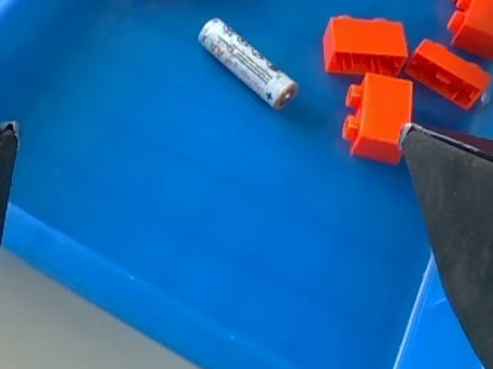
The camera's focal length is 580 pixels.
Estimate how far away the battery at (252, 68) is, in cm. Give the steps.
Physical size ≈ 4.5 cm
Edges: (203, 26), (290, 100)
Size in the image = √((290 − 203)² + (100 − 26)²) = 114 px
Depth = focal length × physical size / size in the image = 580 × 4.5 / 114 = 22.9 cm
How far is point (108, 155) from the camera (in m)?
0.212
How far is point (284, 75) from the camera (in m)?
0.214
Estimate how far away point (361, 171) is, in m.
0.209
